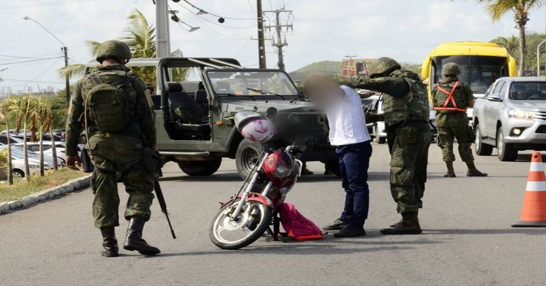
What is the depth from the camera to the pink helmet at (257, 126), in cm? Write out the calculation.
Edge pixels: (234, 115), (273, 137)
Actual size across the line of sight ≈ 38.3 cm
Size in the image = √((273 - 234)² + (137 - 115)²) = 45 px
Focal length ≈ 910 px
Distance = focal length × actual size / size in the image = 910 × 38.3 / 45 = 774.5 cm
